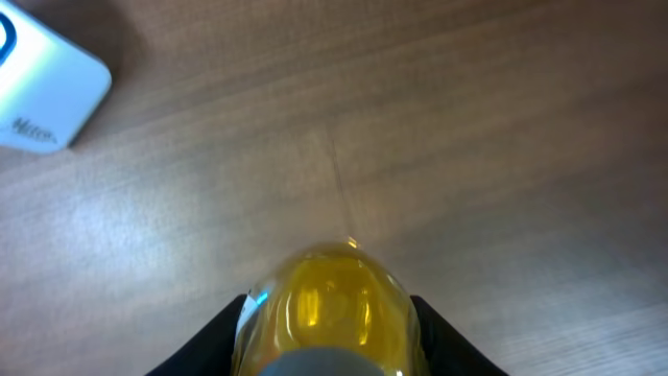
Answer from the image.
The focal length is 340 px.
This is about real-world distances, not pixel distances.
What distance is there between the spot at (286, 177) and the spot at (169, 287)?
=> 13.3 cm
What distance is there between the spot at (171, 283) and the spot at (493, 52)?
=> 32.2 cm
What distance is there between the spot at (289, 20) and the spot at (545, 204)?
=> 25.3 cm
please estimate depth for the spot at (286, 177)
=> 27.5 cm
Give the depth of the spot at (171, 283) relative to the camera.
=> 27.8 cm
Which object has the greater depth, the spot at (419, 324) or the spot at (493, 52)?
=> the spot at (493, 52)
how far away is the spot at (169, 287) from the camera in this shot
=> 27.8 cm
